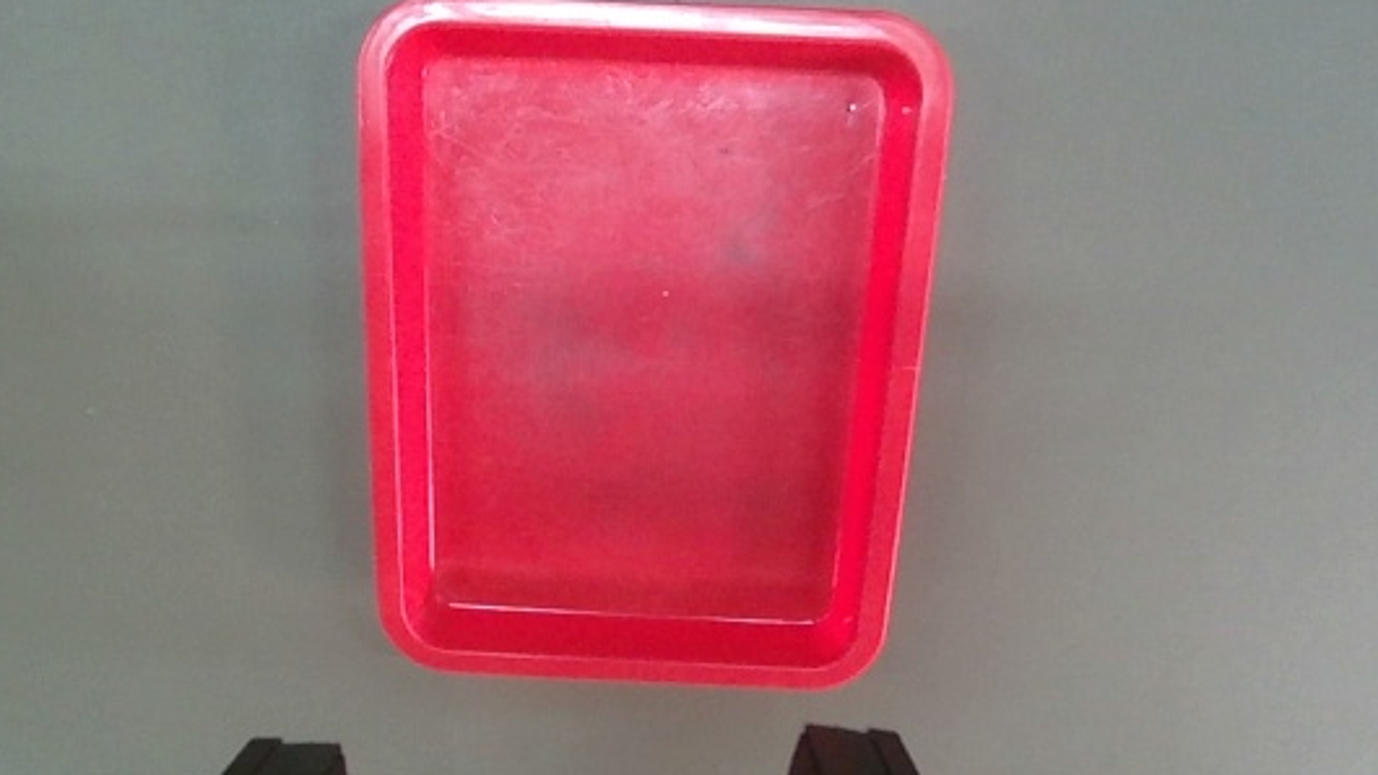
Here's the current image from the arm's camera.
what is distance of the red tray at (x=651, y=222) to the camera
I need it in centimeters. A rough figure will do.
49 cm

Does the red tray at (x=651, y=222) fit in 20 cm of space side to side?
no

